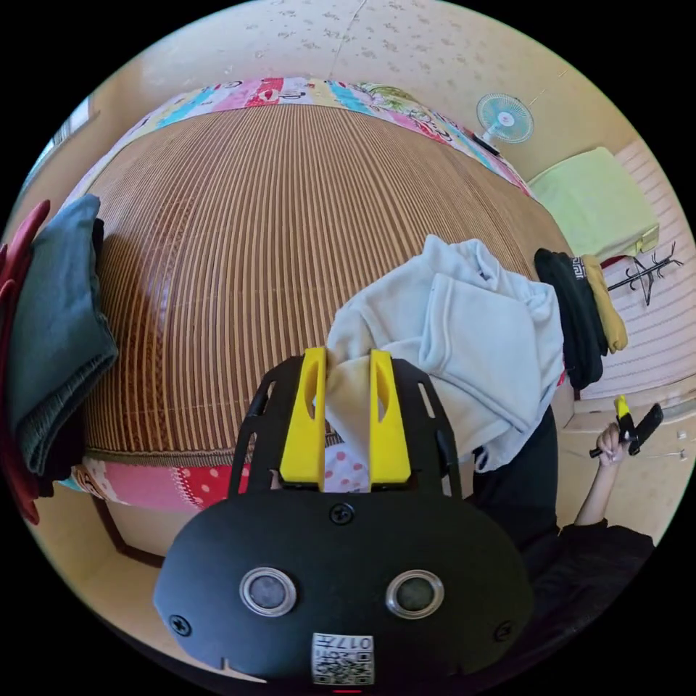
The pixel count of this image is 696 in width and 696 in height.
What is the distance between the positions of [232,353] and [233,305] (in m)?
0.059

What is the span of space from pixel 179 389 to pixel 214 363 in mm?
54

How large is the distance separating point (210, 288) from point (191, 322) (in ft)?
0.161

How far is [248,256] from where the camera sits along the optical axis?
0.233 meters

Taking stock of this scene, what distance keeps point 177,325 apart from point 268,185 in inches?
11.20

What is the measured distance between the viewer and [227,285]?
0.218m

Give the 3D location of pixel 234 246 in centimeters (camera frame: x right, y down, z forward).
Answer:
(-16.2, -15.1, 23.0)

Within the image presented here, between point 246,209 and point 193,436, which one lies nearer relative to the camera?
point 193,436

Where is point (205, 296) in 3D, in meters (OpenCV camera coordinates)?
(-0.182, -0.074, 0.208)

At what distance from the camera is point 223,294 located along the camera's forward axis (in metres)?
0.214

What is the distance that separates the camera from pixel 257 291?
224 millimetres

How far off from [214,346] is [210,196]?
28.6cm

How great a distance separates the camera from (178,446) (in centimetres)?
16.6

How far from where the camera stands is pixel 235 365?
202mm

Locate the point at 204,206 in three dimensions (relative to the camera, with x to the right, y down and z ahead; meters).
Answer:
(-0.250, -0.253, 0.232)

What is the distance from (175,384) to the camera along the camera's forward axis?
178 mm

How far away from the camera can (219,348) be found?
0.659 feet

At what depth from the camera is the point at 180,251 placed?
0.208 metres

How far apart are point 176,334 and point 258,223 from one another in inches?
7.63
